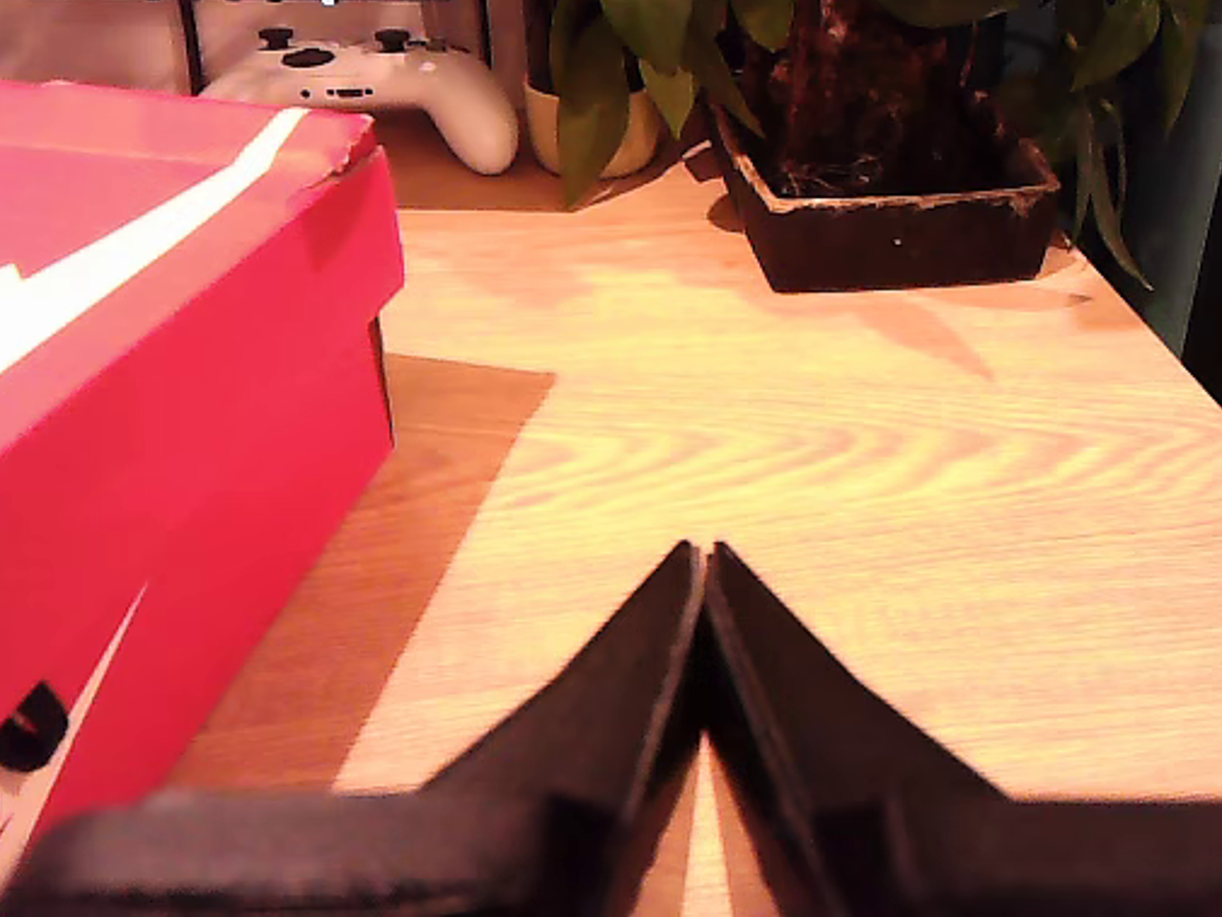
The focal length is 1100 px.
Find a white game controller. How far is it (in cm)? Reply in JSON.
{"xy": [405, 71], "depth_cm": 54.6}
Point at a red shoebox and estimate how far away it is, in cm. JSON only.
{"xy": [146, 281], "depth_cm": 23.4}
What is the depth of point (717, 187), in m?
0.545
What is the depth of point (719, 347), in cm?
41.9
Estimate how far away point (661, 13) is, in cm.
42.2
